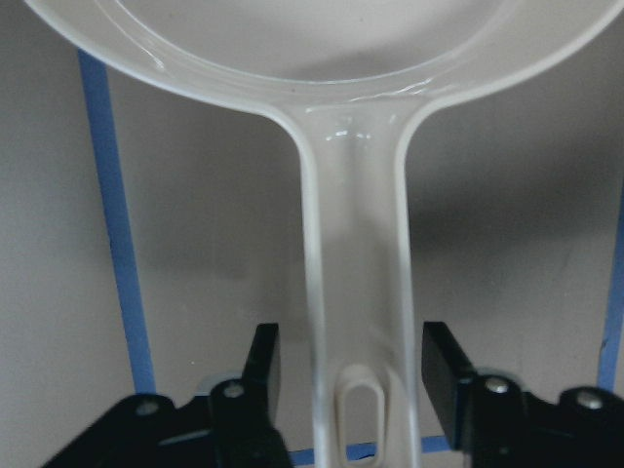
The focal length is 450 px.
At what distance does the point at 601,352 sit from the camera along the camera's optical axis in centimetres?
22.9

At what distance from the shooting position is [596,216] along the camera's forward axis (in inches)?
8.50

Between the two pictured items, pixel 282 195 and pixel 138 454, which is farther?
pixel 282 195

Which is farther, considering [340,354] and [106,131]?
[106,131]

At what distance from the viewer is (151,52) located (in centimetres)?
15.6

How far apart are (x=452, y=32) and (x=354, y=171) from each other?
0.07m

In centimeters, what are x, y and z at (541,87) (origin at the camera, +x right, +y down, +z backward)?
(10.1, -6.6, -20.2)

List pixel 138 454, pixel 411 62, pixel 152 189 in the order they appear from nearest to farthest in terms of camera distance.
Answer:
1. pixel 138 454
2. pixel 411 62
3. pixel 152 189

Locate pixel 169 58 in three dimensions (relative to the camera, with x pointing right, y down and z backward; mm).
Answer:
(-52, -61, -159)

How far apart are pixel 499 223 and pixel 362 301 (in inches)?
3.87

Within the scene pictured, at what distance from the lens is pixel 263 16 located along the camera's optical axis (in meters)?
0.17

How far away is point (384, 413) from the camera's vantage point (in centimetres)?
14.7

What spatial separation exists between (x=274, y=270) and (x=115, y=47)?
10.9 cm

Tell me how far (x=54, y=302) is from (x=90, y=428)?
0.423 ft

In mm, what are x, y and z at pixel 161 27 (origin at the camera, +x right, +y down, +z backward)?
(-56, -74, -163)

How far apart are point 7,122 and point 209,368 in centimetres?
13.7

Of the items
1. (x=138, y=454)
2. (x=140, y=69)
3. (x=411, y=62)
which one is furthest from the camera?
(x=411, y=62)

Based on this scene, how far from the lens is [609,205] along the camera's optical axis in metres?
0.22

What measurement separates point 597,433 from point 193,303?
0.16 meters

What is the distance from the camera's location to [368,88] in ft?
0.56

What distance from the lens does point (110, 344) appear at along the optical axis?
207 mm

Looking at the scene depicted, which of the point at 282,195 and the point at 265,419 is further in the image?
the point at 282,195

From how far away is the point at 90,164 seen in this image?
19.2 centimetres
